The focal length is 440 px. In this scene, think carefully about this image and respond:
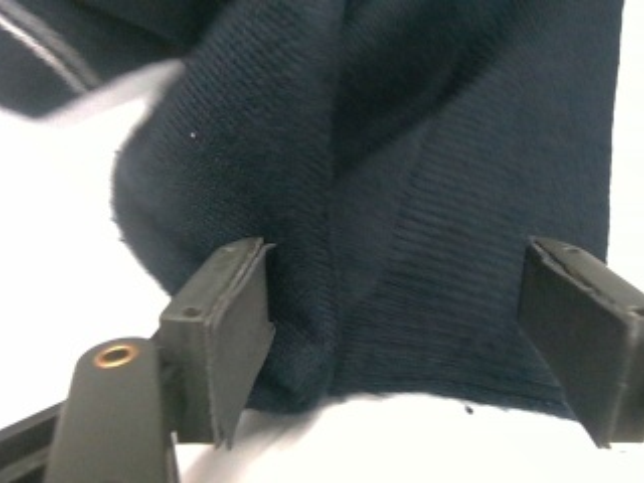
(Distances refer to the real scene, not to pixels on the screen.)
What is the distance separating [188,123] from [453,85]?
7.8cm

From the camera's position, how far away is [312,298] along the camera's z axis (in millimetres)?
96

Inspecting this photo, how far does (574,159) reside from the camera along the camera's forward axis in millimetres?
140

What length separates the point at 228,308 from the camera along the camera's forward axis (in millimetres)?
72

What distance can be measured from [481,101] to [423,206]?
43 mm

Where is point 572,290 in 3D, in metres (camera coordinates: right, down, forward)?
(0.046, 0.009, 0.077)

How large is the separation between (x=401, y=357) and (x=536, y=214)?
62 millimetres

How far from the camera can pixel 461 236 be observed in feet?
0.362

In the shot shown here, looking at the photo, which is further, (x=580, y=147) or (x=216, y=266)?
(x=580, y=147)

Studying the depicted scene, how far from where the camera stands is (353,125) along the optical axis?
11.6 centimetres

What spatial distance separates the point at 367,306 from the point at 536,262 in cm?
3.9

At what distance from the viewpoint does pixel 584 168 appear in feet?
0.460

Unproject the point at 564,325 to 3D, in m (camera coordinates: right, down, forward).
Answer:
(0.046, 0.016, 0.080)

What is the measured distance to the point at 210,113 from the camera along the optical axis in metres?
0.092

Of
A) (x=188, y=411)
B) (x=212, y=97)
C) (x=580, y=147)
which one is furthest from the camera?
(x=580, y=147)

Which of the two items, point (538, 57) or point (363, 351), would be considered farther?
point (538, 57)

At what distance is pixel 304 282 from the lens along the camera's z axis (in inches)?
3.77

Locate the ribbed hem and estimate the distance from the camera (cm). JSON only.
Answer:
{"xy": [447, 302], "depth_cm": 10.6}
